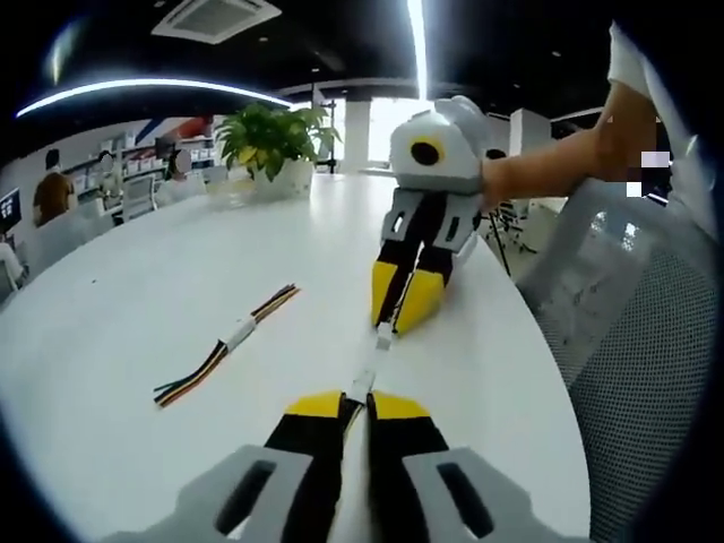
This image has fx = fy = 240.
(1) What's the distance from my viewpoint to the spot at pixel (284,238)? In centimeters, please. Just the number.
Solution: 35.4
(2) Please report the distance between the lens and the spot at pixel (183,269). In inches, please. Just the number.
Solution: 9.9
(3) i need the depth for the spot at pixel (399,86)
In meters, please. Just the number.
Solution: 4.116
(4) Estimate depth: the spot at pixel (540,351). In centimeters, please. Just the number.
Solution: 15.3
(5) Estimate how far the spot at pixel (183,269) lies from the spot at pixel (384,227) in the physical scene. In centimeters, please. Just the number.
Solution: 25.8
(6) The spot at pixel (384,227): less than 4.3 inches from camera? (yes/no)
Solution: No
